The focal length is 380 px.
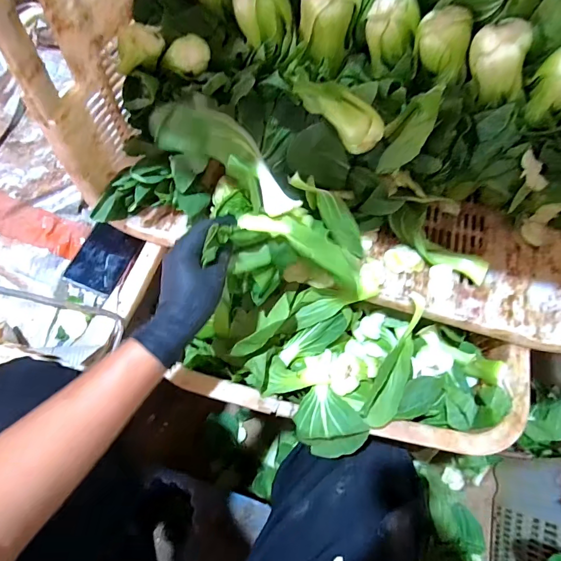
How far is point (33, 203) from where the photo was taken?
0.599 meters

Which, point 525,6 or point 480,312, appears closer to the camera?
point 525,6

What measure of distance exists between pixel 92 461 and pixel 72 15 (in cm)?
43.7

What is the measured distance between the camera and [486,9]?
0.387 meters

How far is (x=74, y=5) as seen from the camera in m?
0.387

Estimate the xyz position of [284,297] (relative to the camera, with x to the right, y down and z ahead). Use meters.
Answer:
(0.005, 0.022, 0.469)

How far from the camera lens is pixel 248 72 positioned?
431 mm

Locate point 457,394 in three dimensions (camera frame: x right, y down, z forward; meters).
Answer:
(0.238, 0.154, 0.505)

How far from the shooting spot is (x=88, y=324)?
1.744 feet

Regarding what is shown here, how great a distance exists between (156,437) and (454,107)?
913mm

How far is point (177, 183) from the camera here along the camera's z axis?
501mm

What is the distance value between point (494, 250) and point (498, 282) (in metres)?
0.056

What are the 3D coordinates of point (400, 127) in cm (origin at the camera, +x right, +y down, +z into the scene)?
(14.2, -18.2, 44.7)

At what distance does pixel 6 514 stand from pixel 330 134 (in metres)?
0.472

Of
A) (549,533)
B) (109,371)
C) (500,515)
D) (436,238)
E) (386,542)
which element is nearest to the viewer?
(109,371)

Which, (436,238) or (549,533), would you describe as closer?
(436,238)

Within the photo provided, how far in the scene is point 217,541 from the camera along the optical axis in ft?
2.341

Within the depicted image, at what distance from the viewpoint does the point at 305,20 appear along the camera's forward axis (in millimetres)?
430

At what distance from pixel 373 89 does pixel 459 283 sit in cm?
27.2

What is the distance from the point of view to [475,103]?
44.3 cm

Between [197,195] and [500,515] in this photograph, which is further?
[500,515]

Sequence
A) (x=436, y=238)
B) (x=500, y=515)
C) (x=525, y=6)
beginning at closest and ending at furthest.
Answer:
(x=525, y=6)
(x=436, y=238)
(x=500, y=515)

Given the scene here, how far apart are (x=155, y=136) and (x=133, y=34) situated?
109 millimetres
